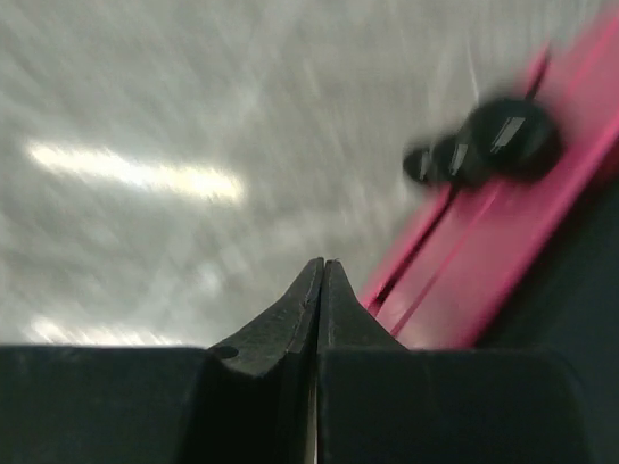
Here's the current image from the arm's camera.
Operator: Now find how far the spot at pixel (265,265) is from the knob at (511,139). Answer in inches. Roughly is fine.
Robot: 7
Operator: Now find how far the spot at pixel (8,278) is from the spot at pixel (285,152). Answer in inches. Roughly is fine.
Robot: 8
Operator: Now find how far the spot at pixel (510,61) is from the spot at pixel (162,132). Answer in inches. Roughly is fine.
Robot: 9
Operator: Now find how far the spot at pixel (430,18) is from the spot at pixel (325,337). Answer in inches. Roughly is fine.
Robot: 10
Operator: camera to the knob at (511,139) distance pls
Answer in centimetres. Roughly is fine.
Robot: 18
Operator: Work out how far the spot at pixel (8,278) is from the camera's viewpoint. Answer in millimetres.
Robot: 305
